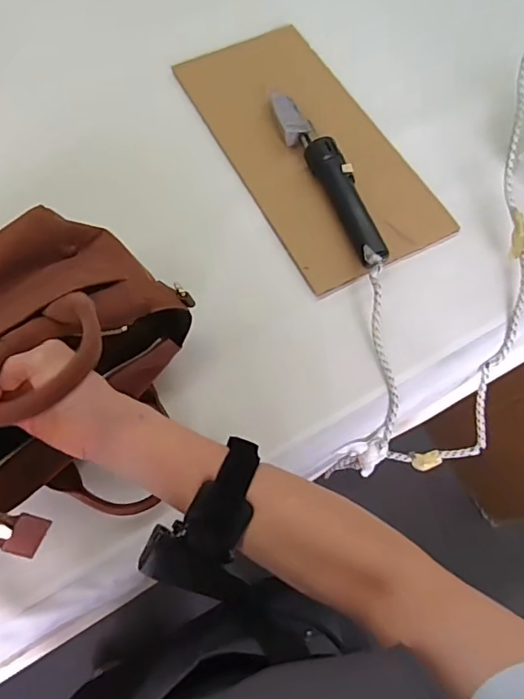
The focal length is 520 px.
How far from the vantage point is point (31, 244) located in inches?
17.75

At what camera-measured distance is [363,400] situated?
531 mm

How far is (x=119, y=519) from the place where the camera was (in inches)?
17.95

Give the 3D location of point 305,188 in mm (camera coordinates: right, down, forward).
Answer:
(49, -192, 619)

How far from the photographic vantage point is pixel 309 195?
61.4 centimetres

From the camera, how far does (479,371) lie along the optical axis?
0.594 meters

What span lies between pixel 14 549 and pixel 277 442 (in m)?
0.251

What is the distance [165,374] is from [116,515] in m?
0.139

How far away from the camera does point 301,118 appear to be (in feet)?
2.074

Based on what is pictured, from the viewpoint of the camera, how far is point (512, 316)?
574 millimetres

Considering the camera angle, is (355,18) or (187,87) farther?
(355,18)

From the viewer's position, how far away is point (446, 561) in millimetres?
1491

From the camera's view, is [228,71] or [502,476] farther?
[502,476]

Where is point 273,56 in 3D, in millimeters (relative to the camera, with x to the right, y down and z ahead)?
(13, -385, 677)

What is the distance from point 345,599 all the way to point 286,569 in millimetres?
37

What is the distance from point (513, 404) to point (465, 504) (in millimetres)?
478

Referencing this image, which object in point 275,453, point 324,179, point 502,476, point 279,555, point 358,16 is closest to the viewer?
point 279,555

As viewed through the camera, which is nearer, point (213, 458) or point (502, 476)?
point (213, 458)

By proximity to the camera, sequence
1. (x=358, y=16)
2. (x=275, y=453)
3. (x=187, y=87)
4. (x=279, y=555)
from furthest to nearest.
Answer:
(x=358, y=16), (x=187, y=87), (x=275, y=453), (x=279, y=555)

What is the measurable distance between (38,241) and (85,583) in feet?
1.016

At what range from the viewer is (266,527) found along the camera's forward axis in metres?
0.315

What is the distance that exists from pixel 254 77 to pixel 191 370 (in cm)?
41.1

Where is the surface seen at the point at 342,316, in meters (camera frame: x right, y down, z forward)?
(0.084, -0.035, 0.562)
